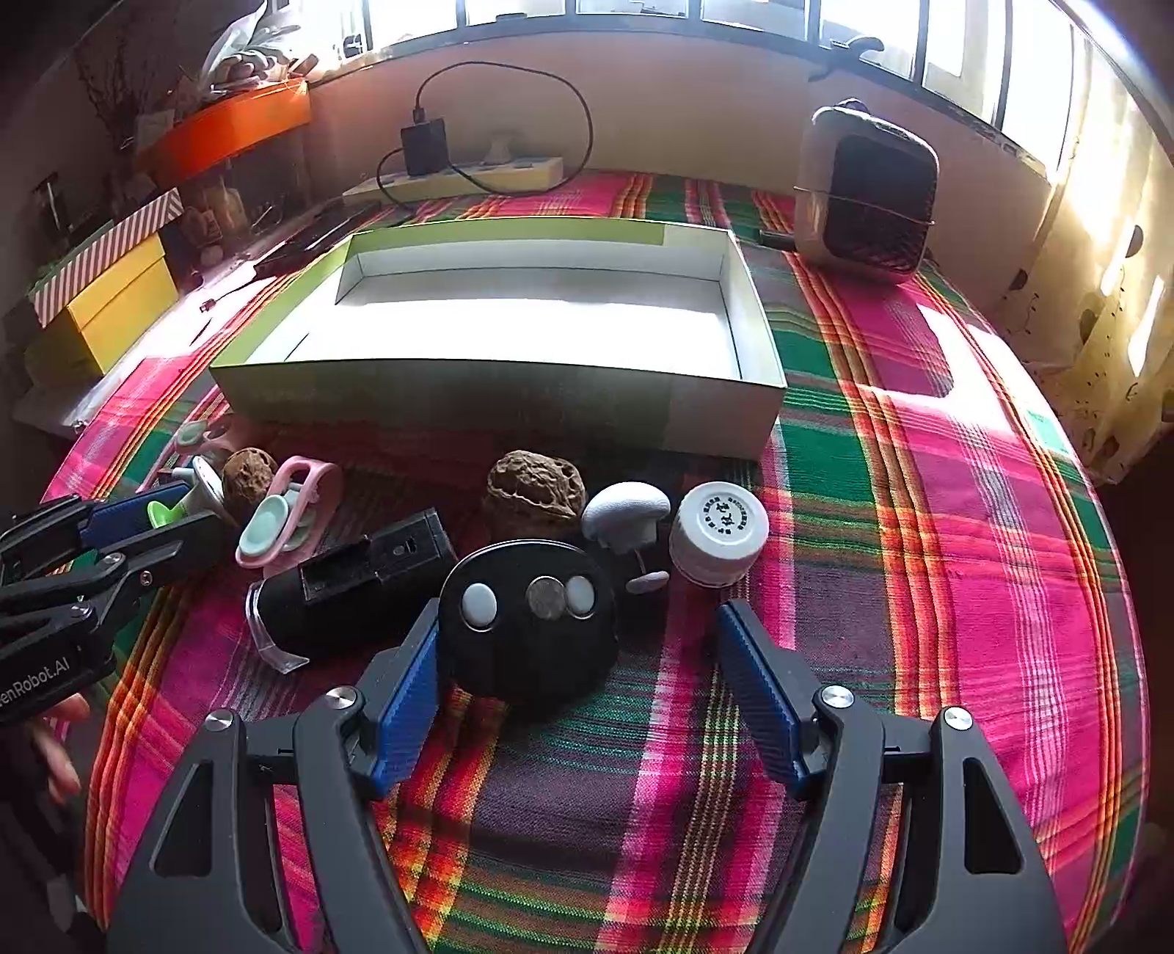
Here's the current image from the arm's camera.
the black oval remote at (527, 617)–the small heater at (866, 187) distance: 33.4 cm.
the white jar cap at (719, 528) width, estimated: 2.6 cm.
farther one between the white jar cap at (719, 528) and the small heater at (866, 187): The small heater.
